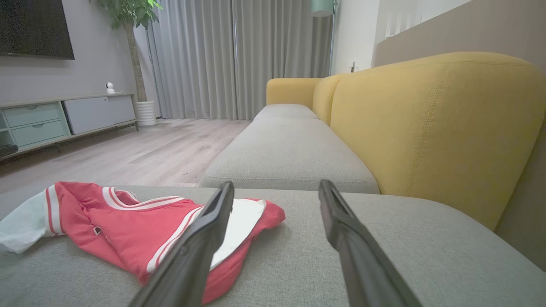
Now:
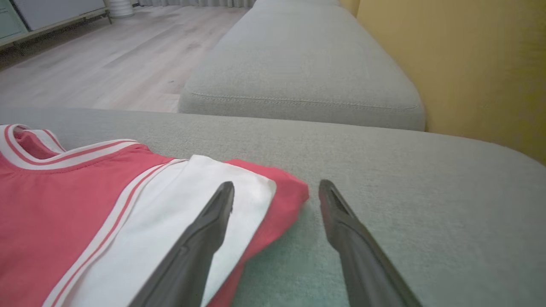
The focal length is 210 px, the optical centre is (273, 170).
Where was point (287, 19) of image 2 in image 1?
[278, 129]
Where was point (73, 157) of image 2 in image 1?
[149, 203]
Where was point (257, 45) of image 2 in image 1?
[257, 146]
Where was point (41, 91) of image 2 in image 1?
[72, 180]
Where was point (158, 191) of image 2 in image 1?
hidden
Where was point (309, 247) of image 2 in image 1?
[285, 243]
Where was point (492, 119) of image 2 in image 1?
[419, 184]
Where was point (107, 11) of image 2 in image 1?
[136, 122]
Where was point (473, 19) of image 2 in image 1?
[391, 125]
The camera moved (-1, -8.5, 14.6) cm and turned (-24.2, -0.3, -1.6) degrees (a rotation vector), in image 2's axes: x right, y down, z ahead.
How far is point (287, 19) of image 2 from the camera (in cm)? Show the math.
Same point in image 1: (278, 129)
Lens distortion: small
Without the rotation = (278, 129) rotated by (24.2, 0.3, 1.6) degrees = (283, 22)
Shift in x = 283 - 287 = -4 px, too small to triangulate
Depth by eye ≈ 78.2 cm
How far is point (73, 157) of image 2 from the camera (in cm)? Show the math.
Same point in image 1: (149, 203)
Lens distortion: too large to triangulate
Depth by eye ≈ 19.4 cm
